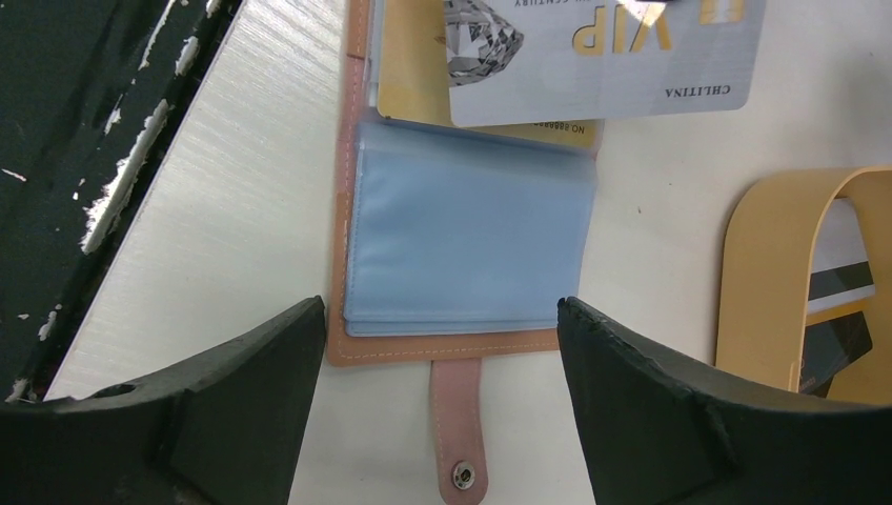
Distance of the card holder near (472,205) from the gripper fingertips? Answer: 0.04 metres
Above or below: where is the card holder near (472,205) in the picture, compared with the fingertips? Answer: above
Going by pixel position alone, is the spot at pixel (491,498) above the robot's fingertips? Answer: no
